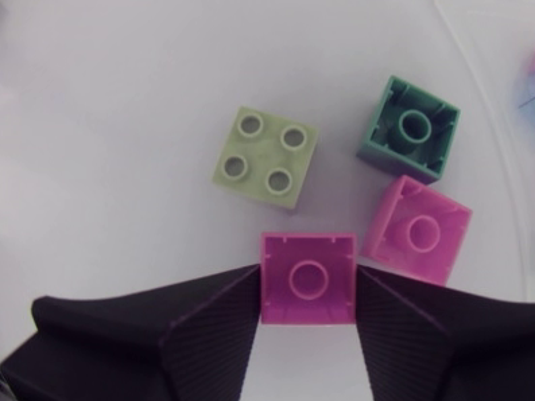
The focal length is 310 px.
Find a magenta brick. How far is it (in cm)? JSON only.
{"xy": [306, 276], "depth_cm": 9.2}
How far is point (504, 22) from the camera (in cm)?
14.7
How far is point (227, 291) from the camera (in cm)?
6.6
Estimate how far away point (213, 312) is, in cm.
5.9
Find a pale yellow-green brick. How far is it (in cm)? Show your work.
Location: (263, 156)
Endpoints: (226, 143), (306, 170)
Apparent size = √((306 − 226)² + (170 − 143)²) = 84 px
Physical size ≈ 3.1 cm
Depth = focal length × physical size ÷ apparent size = 310 × 3.1 ÷ 84 = 11.4 cm
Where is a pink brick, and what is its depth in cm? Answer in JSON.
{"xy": [417, 228], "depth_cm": 10.6}
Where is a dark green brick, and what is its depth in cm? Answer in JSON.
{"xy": [411, 128], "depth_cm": 11.5}
